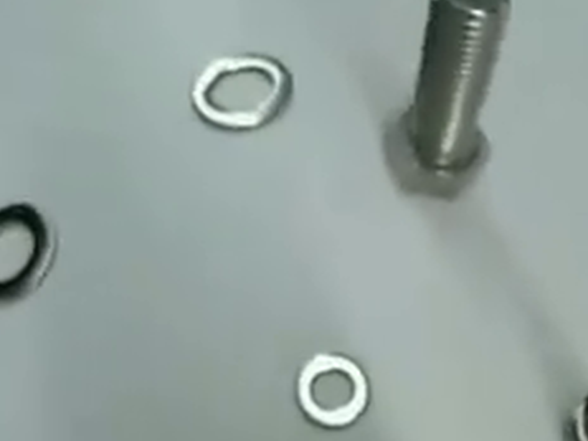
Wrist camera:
Relative to where the small washer @ (335, 391) is in the frame, is the large bolt @ (447, 74) up or down?
up

Should the large bolt @ (447, 74) go left or right if it is to be horizontally centred in this photo?
left

In the photo, is the small washer @ (335, 391) further right or further left than the large bolt @ (447, 74)?
left

width of the small washer @ (335, 391) more than 3 centimeters?
No

